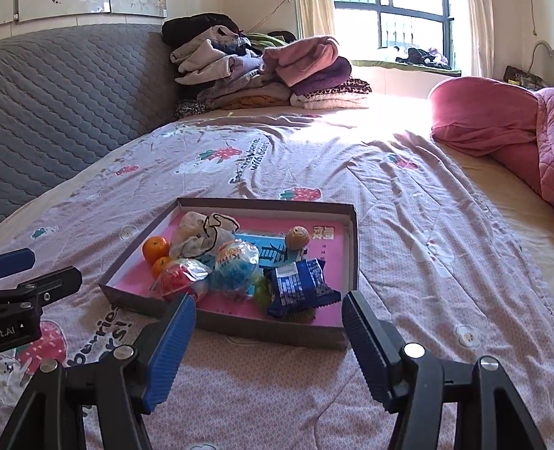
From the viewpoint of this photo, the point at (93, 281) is 33 centimetres away.
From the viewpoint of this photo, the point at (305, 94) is 114 centimetres away.
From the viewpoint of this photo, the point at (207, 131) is 87 centimetres away.
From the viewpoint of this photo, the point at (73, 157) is 73 centimetres away.
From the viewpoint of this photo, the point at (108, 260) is 36 centimetres away.
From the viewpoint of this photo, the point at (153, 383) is 7 centimetres away.
